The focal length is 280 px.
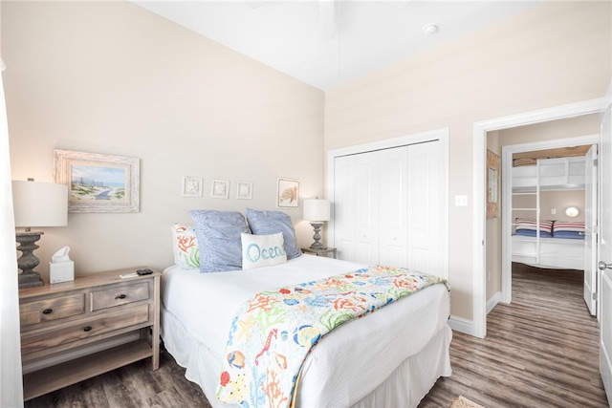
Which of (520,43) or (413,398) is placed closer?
(413,398)

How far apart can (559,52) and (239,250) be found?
10.5 ft

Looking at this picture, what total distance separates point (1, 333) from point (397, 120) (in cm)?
369

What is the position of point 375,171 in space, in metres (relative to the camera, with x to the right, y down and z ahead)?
(0.91, -0.43, 3.63)

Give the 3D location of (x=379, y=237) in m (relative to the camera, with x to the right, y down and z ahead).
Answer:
(0.95, 0.43, 3.59)

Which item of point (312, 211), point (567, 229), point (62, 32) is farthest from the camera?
point (567, 229)

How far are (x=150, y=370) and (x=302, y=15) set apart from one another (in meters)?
3.27

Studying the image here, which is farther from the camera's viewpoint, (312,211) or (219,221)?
(312,211)

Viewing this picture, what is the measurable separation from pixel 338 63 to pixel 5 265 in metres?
3.45

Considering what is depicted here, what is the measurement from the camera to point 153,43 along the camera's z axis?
2.54 metres

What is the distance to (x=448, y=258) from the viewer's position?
296 cm

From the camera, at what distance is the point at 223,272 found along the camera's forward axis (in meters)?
2.25

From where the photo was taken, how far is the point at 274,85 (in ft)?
11.7

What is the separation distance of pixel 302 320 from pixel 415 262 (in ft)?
7.72

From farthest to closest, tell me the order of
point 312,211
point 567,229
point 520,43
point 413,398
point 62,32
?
point 567,229, point 312,211, point 520,43, point 62,32, point 413,398

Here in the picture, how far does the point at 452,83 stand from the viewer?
2.95 m

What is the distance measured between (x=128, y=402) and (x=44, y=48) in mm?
2551

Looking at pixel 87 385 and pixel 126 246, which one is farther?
pixel 126 246

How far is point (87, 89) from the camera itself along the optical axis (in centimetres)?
221

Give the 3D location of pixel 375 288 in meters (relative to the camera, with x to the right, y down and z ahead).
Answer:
(0.44, 0.53, 1.76)

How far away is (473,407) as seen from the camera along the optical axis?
1749 millimetres

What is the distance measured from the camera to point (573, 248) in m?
4.98

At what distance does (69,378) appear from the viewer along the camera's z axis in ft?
6.02
